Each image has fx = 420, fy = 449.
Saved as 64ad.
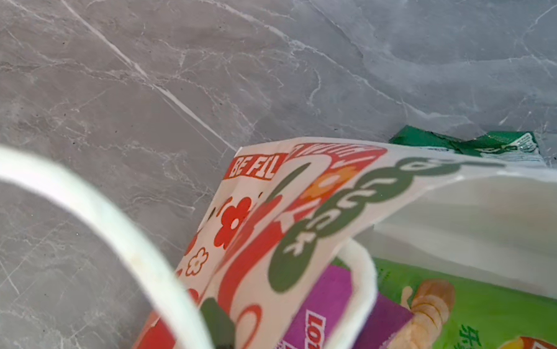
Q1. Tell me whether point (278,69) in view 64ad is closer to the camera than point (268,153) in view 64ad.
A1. no

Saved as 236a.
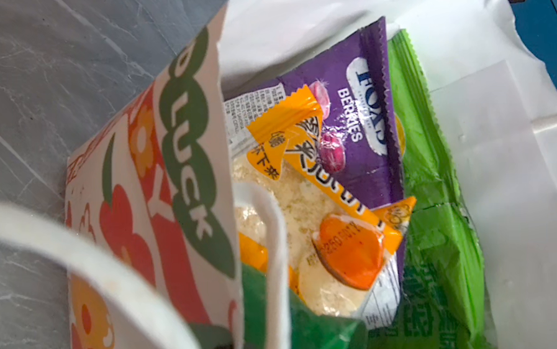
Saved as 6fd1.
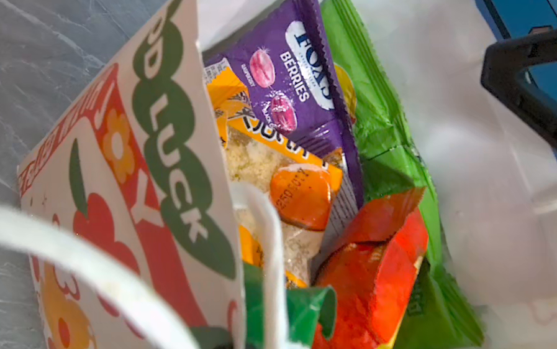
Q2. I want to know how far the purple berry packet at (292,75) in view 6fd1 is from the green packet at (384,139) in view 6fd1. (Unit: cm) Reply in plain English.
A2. 5.7 centimeters

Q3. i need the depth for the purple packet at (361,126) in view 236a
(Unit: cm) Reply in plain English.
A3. Around 19.2 centimeters.

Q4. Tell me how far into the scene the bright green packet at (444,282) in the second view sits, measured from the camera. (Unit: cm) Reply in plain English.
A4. Approximately 21.7 centimeters.

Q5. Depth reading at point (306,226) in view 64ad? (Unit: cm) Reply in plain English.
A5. Its depth is about 11.4 centimeters.

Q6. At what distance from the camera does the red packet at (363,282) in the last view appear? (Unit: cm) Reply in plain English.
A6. It's roughly 15.4 centimeters from the lens.

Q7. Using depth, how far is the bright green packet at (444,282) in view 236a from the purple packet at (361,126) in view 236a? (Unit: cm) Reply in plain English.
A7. Approximately 8.4 centimeters.

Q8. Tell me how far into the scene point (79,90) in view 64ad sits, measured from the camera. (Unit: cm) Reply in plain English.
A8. The depth is 41.8 centimeters.

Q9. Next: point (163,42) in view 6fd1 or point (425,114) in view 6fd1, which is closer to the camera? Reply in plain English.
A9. Point (163,42) in view 6fd1 is closer.

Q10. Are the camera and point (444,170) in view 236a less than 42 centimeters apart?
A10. yes

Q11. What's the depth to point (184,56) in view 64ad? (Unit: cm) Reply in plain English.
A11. Looks like 43.5 centimeters.

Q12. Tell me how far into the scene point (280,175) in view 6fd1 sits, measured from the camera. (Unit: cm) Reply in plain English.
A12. The depth is 16.4 centimeters.

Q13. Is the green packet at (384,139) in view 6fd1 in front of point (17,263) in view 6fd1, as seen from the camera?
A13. yes

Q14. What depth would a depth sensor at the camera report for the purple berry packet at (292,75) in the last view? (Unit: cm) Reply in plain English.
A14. The depth is 19.4 centimeters.

